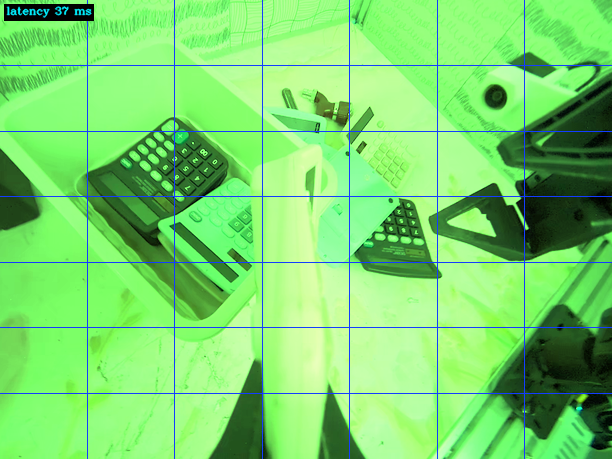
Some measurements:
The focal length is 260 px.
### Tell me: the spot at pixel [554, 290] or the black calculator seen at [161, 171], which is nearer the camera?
The black calculator seen at [161, 171] is nearer the lens.

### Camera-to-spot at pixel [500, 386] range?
The camera is 38.1 centimeters from the spot at pixel [500, 386].

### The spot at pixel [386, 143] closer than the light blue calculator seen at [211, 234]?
no

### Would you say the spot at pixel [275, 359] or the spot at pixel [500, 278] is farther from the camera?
The farther one is the spot at pixel [500, 278].

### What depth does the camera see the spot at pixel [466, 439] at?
Estimated at 35.0 centimeters.

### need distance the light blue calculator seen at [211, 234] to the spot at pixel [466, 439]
40.4 centimeters or so.

